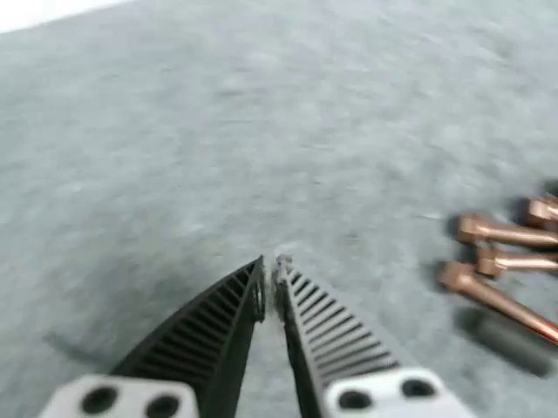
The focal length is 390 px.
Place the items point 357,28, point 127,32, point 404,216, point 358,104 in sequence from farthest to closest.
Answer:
point 127,32, point 357,28, point 358,104, point 404,216

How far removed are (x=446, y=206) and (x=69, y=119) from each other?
308 mm

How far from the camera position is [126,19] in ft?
1.29

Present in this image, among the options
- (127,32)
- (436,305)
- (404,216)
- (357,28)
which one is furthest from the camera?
(127,32)

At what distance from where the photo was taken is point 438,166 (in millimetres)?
240

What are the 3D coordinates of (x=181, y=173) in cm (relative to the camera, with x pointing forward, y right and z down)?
(28.3, -7.0, -2.6)

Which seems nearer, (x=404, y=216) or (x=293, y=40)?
(x=404, y=216)

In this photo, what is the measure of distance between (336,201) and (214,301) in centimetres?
14.8

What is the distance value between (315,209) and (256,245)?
4.3 centimetres

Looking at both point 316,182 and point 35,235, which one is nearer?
point 316,182

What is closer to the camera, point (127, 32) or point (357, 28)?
point (357, 28)

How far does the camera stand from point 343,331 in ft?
0.31

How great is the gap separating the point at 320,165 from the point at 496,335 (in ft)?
0.45

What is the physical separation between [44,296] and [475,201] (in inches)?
10.87

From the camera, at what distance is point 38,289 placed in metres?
0.26

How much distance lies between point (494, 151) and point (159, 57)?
0.28m

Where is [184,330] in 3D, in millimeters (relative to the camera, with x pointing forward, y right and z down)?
(96, -23, 30)

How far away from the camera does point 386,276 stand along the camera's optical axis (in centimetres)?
21.7

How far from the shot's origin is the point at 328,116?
0.28 meters

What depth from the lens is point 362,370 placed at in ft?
0.27

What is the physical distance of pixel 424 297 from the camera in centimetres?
20.9

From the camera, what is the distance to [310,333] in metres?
0.09

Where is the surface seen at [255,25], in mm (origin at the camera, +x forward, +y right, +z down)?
(344, -21, -160)
